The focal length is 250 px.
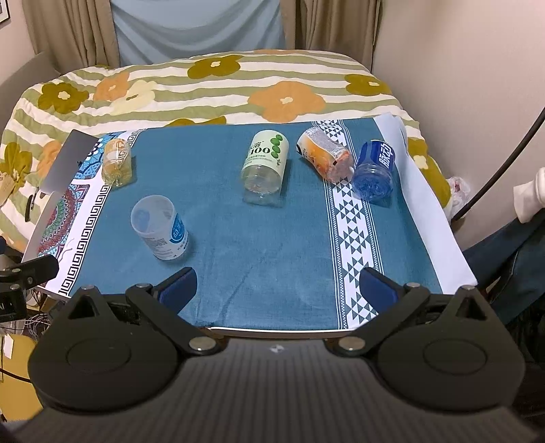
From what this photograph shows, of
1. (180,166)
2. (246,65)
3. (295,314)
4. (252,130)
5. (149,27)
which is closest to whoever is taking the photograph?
(295,314)

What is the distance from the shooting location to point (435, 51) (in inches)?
27.62

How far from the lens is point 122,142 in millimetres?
408

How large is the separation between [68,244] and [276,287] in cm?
36.8

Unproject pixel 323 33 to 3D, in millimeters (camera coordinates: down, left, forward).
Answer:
(-1064, -284, 1226)

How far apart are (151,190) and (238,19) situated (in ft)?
4.62

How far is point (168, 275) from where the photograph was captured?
0.32 m

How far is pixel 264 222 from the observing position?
0.36 meters

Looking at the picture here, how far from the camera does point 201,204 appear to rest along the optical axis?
38.3 cm

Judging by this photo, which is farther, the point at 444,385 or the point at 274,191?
the point at 274,191

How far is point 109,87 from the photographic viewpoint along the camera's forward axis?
1.02 m

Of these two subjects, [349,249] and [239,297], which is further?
[349,249]

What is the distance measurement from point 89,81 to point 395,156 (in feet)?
5.27

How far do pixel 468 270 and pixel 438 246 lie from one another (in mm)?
53

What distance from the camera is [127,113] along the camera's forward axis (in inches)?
34.56

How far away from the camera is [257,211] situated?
37.6 centimetres

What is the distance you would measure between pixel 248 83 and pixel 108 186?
2.475ft

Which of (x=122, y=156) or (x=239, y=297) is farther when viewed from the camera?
(x=122, y=156)

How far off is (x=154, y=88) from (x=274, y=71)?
0.55 metres

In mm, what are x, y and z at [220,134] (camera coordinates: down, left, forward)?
(-157, 111, 487)

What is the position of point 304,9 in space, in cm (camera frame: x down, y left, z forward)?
(-116.0, -16.1, 110.5)

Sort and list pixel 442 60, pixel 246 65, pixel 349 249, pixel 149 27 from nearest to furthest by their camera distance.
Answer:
pixel 349 249 < pixel 442 60 < pixel 246 65 < pixel 149 27

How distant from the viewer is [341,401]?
1.49 inches
